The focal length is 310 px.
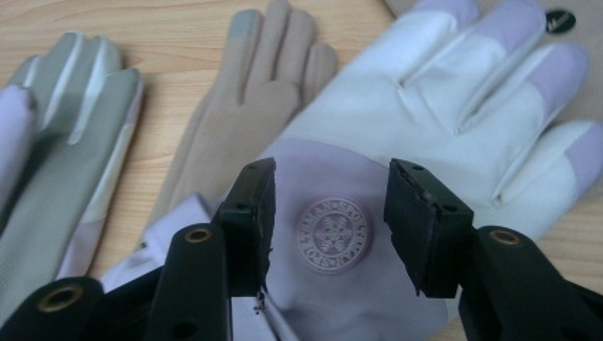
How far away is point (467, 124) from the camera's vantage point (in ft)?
0.396

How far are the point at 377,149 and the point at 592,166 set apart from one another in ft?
0.277

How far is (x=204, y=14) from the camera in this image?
228mm

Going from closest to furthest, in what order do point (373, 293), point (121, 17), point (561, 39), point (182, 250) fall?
point (182, 250), point (373, 293), point (561, 39), point (121, 17)

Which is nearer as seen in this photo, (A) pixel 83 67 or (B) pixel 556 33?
(B) pixel 556 33

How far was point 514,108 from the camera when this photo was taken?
0.122 metres

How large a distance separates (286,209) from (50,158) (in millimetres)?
162

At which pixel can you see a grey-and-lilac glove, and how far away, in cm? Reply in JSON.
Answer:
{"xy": [64, 142], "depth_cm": 18.9}

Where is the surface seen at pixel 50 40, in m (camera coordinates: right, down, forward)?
(-0.212, -0.110, 0.260)

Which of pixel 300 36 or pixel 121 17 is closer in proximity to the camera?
pixel 300 36

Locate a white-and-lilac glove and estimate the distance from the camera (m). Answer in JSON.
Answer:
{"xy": [397, 107], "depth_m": 0.123}

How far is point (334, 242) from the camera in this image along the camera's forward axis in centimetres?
11.4

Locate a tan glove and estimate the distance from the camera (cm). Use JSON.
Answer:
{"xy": [242, 121], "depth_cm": 16.7}

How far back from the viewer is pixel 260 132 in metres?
0.162

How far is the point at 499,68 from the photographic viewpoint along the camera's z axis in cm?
12.7

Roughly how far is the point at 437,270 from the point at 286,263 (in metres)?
0.056

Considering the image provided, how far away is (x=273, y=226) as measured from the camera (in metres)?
0.109

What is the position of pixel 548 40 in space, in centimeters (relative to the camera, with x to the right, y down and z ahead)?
(12.2, -6.4, 15.1)

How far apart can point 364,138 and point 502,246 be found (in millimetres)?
66

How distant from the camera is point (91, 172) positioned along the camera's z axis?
0.587 ft
